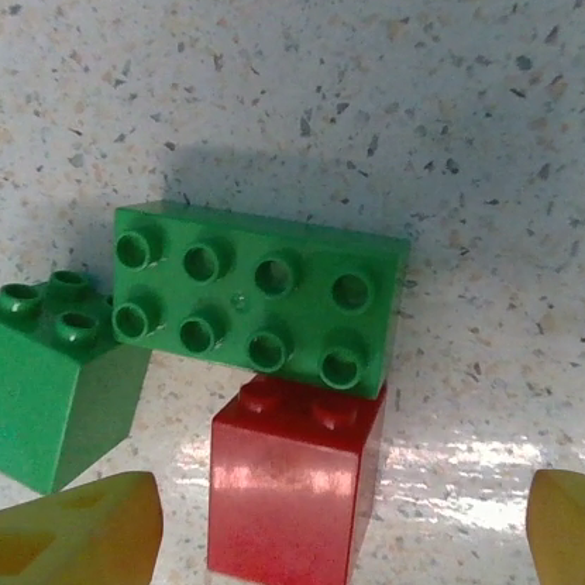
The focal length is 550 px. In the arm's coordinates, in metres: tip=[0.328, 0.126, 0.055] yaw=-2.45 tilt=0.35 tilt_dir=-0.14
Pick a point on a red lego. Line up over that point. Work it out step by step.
Red lego: pixel (293, 444)
Where the gripper would land: (360, 459)
Error right in the image ≈ -0.014 m
Error up in the image ≈ 0.002 m
Image right, in the arm's axes = (cos(yaw), sin(yaw)) = (cos(-2.45), sin(-2.45)) = (-0.770, -0.638)
Image up, in the arm's axes = (-sin(yaw), cos(yaw)) = (0.638, -0.770)
Move = error right × image right + error up × image up = -0.014 × (-0.770, -0.638) + 0.002 × (0.638, -0.770) = (0.012, 0.007) m
New position = tip + move = (0.328, 0.126) + (0.012, 0.007) = (0.340, 0.133) m
Length of the move = √(0.012² + 0.007²) = 0.014 m
Already lined up (within 0.02 m)? 0.014 < 0.02, so yes
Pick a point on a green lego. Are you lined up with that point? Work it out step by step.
Green lego: pixel (45, 391)
Where the gripper would land: (360, 459)
Error right in the image ≈ -0.071 m
Error up in the image ≈ 0.008 m
Image right, in the arm's axes = (cos(yaw), sin(yaw)) = (cos(-2.45), sin(-2.45)) = (-0.770, -0.638)
Image up, in the arm's axes = (-sin(yaw), cos(yaw)) = (0.638, -0.770)
Move = error right × image right + error up × image up = -0.071 × (-0.770, -0.638) + 0.008 × (0.638, -0.770) = (0.060, 0.039) m
New position = tip + move = (0.328, 0.126) + (0.060, 0.039) = (0.388, 0.165) m
Length of the move = √(0.060² + 0.039²) = 0.072 m
Lined up (within 0.02 m)? 0.072 ≥ 0.02, so no
